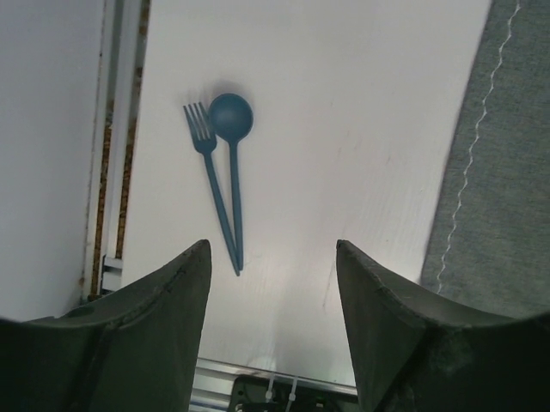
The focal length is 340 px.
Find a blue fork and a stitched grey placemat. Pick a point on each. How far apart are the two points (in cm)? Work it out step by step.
Blue fork: pixel (203, 136), depth ≈ 32.5 cm
Stitched grey placemat: pixel (487, 257), depth ≈ 34.9 cm
Gap across the image ≈ 31.8 cm
Depth gap = 34.9 − 32.5 = 2.4 cm
Distance = √(gap across the image² + depth gap²) = √(31.8² + 2.4²) = 31.9 cm
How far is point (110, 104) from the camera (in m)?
0.37
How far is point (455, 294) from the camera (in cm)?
35.9
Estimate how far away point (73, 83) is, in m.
0.33
